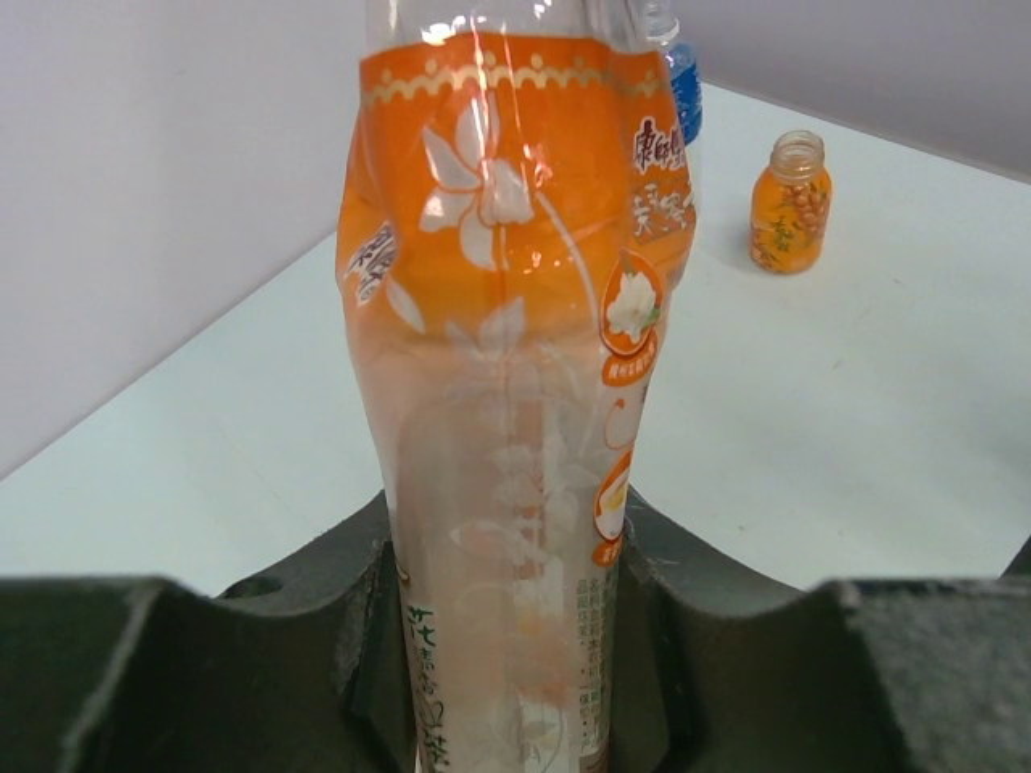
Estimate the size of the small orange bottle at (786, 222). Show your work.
Real size ≈ 11.8 cm
Edge pixels: (777, 273), (805, 130)
Apparent size = √((805 - 777)² + (273 - 130)²) = 146 px
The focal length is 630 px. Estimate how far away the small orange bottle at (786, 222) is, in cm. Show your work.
Distance from the camera = focal length × real size / apparent size = 630 × 11.8 / 146 = 50.9 cm
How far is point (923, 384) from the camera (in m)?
0.474
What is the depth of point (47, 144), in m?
0.535
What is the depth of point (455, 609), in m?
0.092
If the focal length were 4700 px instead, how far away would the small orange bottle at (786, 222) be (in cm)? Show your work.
Distance from the camera = focal length × real size / apparent size = 4700 × 11.8 / 146 = 379.9 cm
